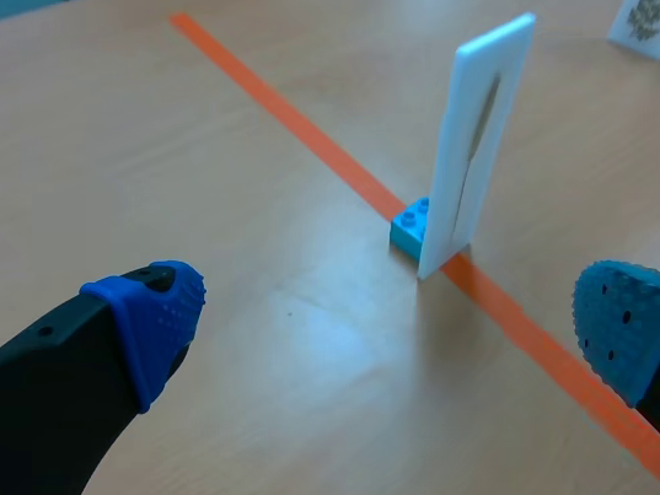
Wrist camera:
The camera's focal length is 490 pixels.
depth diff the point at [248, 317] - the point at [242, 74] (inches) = -5.8
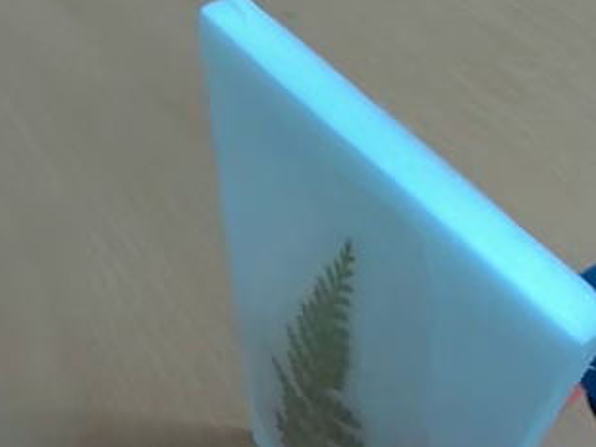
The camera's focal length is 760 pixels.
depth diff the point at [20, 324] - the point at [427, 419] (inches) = 4.3
